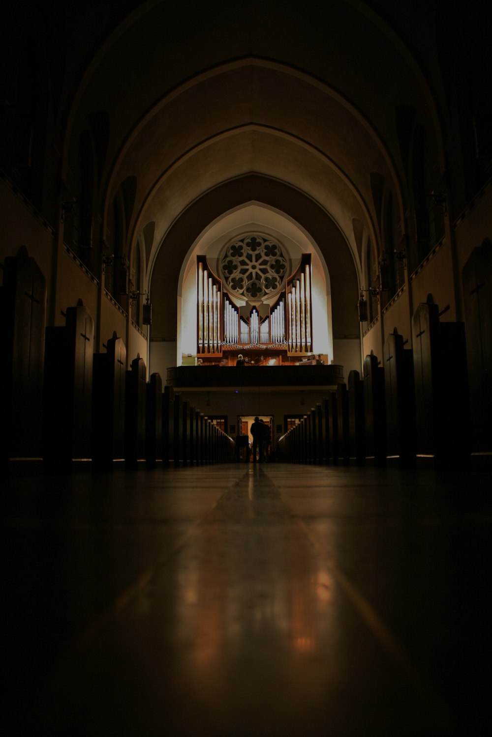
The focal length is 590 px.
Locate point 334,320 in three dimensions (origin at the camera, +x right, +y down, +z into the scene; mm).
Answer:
(3004, -1623, 20031)

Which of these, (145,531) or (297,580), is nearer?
(297,580)

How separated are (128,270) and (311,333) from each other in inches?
303

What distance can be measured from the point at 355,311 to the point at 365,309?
7.04ft

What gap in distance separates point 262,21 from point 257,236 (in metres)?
10.1

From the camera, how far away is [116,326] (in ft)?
52.3

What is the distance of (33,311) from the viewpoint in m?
4.53

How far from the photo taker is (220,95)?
625 inches

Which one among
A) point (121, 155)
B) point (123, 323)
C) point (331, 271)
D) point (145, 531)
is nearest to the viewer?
point (145, 531)

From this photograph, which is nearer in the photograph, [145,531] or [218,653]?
[218,653]

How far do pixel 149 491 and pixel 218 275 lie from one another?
21.6 meters

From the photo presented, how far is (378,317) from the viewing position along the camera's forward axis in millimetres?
17109

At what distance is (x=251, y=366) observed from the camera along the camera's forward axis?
19609mm

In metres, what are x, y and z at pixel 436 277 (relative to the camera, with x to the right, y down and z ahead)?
(3.83, -1.83, 11.88)

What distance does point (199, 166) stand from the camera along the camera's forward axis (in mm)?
18812

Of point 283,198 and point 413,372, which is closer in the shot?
point 413,372

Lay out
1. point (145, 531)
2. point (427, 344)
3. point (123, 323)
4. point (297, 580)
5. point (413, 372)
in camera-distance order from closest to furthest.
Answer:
1. point (297, 580)
2. point (145, 531)
3. point (427, 344)
4. point (413, 372)
5. point (123, 323)

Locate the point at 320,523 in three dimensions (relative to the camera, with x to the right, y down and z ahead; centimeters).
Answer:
(10, 20, 78)

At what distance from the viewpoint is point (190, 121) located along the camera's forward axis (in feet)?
53.0

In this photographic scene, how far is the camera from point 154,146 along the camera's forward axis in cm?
1600

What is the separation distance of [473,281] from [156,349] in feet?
48.0

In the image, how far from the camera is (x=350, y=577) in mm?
377

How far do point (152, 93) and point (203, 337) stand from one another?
366 inches
